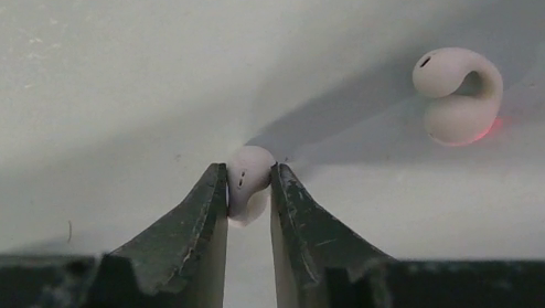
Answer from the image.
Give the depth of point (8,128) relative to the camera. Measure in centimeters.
16
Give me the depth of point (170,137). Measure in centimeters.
16
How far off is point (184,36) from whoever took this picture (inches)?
5
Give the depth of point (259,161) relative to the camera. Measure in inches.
6
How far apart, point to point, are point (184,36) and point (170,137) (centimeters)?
4
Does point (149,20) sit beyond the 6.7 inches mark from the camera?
no
